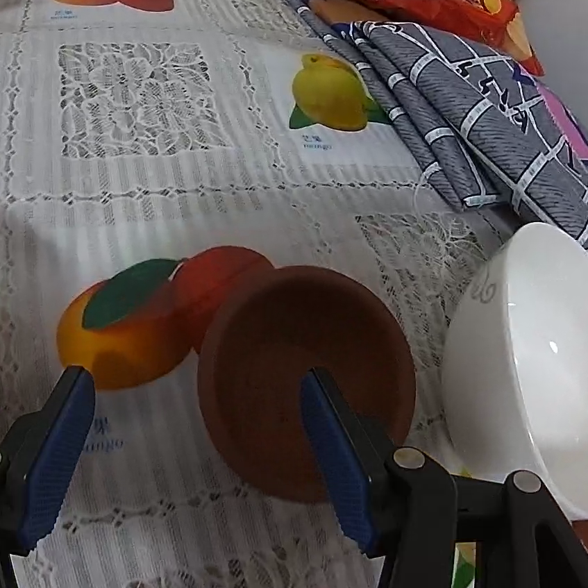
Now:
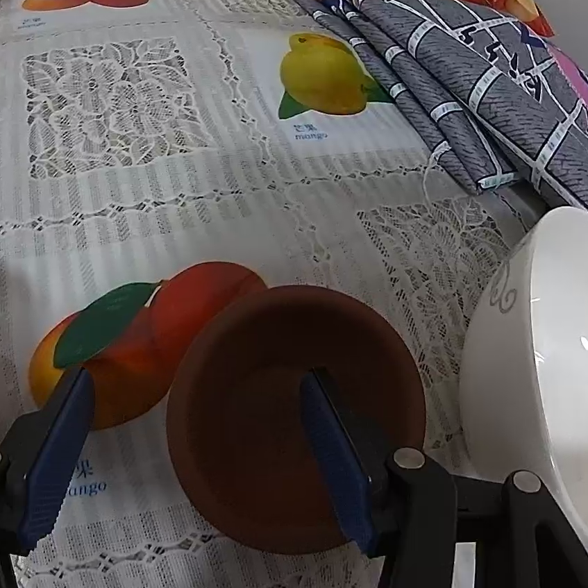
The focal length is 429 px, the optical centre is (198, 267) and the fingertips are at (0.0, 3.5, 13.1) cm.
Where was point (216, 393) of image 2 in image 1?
[235, 357]
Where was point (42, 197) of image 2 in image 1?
[73, 175]
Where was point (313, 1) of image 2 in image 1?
[324, 25]
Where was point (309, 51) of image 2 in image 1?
[319, 70]
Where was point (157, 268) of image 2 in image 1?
[179, 247]
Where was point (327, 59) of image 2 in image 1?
[334, 79]
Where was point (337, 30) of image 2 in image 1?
[345, 53]
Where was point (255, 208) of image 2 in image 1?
[266, 204]
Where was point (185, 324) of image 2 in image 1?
[204, 298]
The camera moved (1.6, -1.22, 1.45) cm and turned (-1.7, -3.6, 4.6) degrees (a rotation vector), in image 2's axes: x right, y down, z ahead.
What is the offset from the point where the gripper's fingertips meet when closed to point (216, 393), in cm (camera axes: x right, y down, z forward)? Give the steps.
Same point in image 1: (235, 357)
Lens distortion: small
Without the rotation = (235, 357) rotated by (1.7, 3.6, -4.6) degrees = (269, 340)
Shift in x = 269 - 216 = 53 px
Pixels from centre = 269 - 198 = 71 px
Depth = (focal length * move right - pixels from centre * move ahead) / shift = (429 * 1.6 - 71 * 1.45) / 53 = (686.4 - 102.95) / 53 = 583.45 / 53 = 11.0 cm
Right of the camera = (x - centre x) * depth / focal length = (216 - 198) * 11.0 / 429 = 0.5 cm
Down from the camera = (y - centre y) * depth / focal length = (393 - 267) * 11.0 / 429 = 3.2 cm
From the fingertips = (right, down, depth) - fingertips = (0.5, 3.2, 11.0) - (0.0, 3.5, 13.1) = (0.5, -0.3, -2.1) cm
Between the fingers? yes
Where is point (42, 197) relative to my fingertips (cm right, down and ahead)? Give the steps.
Same point in image 1: (73, 175)
Lens distortion: small
Without the rotation = (73, 175) rotated by (1.7, 3.6, -4.6) degrees = (94, 172)
Shift in x = 94 - 42 = 52 px
Pixels from centre = 94 - 198 = -104 px
Depth = (focal length * move right - pixels from centre * move ahead) / shift = (429 * 1.6 - (-104) * 1.45) / 52 = (686.4 - (-150.8)) / 52 = 837.2 / 52 = 16.1 cm
Right of the camera ~ -6.2 cm
Down from the camera ~ -2.8 cm
From the fingertips = (right, down, depth) - fingertips = (-6.2, -2.8, 16.1) - (0.0, 3.5, 13.1) = (-6.2, -6.3, 3.0) cm
Between the fingers? no
